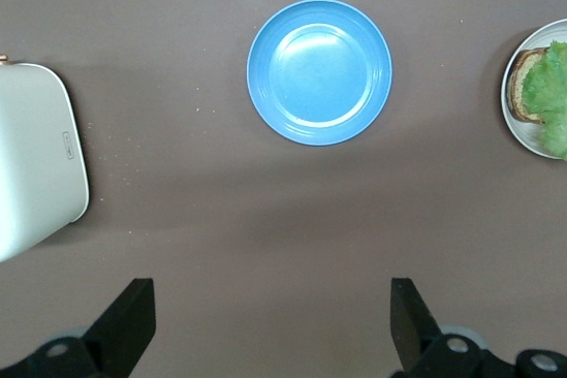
<question>Should someone push the toaster leftward, as the camera sees it, to bring it within the gripper's reach?</question>
<answer>no</answer>
<question>If this photo were flipped top-to-bottom, on which side of centre would the toaster be: right or left?</question>
<answer>left</answer>
